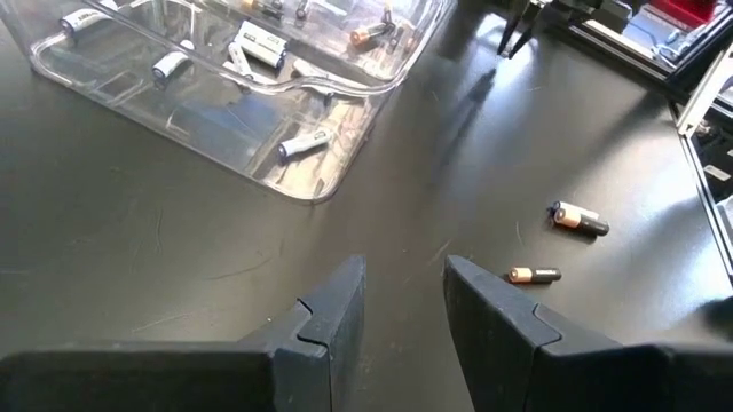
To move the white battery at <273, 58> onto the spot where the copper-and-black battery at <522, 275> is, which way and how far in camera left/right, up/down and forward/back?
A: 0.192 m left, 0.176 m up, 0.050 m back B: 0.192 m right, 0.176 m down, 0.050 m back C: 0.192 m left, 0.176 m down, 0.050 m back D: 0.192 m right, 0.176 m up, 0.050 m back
B: 0.192 m right, 0.176 m down, 0.050 m back
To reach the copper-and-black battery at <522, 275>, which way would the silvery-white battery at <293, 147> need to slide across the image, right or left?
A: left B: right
B: right
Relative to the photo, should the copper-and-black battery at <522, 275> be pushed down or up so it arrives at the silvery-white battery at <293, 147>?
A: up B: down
A: up
